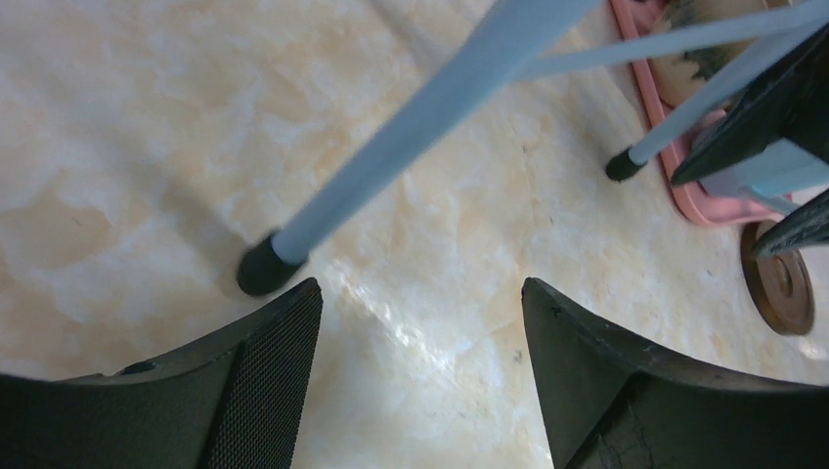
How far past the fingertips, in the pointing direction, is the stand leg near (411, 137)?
0.5 cm.
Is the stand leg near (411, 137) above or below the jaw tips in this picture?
Above.
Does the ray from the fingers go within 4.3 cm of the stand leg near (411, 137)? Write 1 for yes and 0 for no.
0
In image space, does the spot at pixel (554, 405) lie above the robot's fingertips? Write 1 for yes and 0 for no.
0.
